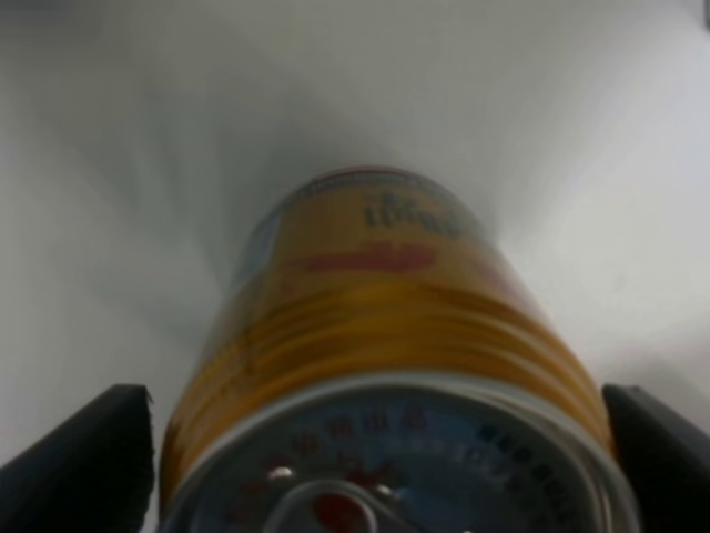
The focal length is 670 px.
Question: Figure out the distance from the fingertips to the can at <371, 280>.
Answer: approx. 1.6in

